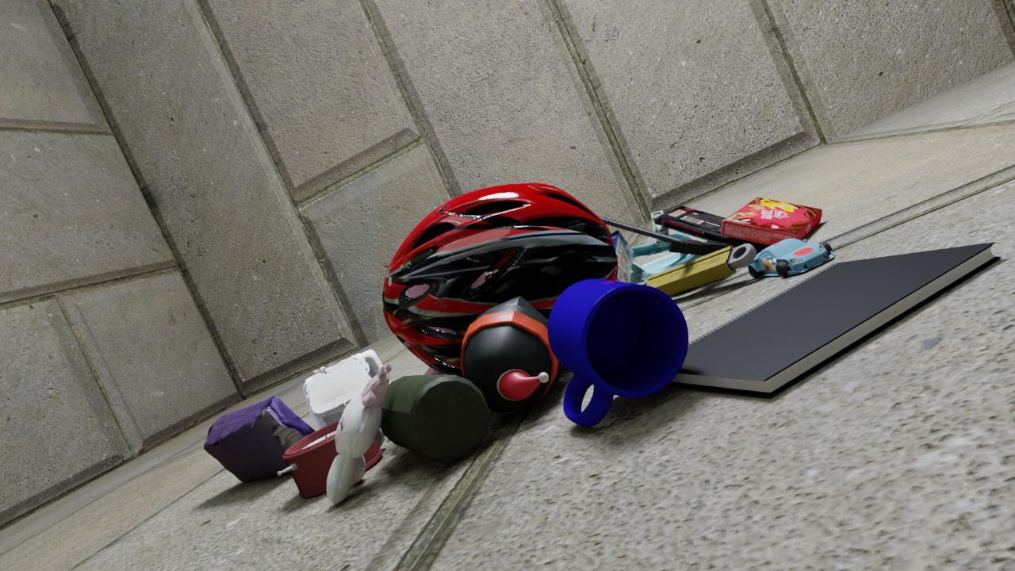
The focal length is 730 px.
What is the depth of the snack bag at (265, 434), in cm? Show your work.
Endpoints: (287, 405), (227, 470)
Actual size ≈ 11.4 cm
Size in pixels = sqrt((287 - 227)^2 + (470 - 405)^2) = 88 px
Depth = focal length * actual size / size in pixels = 730 * 11.4 / 88 = 94.6 cm
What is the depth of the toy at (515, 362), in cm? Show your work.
Endpoints: (512, 298), (512, 412)
Actual size ≈ 10.5 cm
Size in pixels = 412 - 298 = 114 px
Depth = focal length * actual size / size in pixels = 730 * 10.5 / 114 = 67.2 cm
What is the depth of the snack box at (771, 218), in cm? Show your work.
Endpoints: (730, 215), (812, 230)
Actual size ≈ 10.7 cm
Size in pixels = sqrt((812 - 730)^2 + (230 - 215)^2) = 83 px
Depth = focal length * actual size / size in pixels = 730 * 10.7 / 83 = 94.1 cm
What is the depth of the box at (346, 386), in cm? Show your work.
Endpoints: (305, 401), (382, 364)
Actual size ≈ 11.0 cm
Size in pixels = sqrt((382 - 305)^2 + (401 - 364)^2) = 85 px
Depth = focal length * actual size / size in pixels = 730 * 11.0 / 85 = 94.5 cm
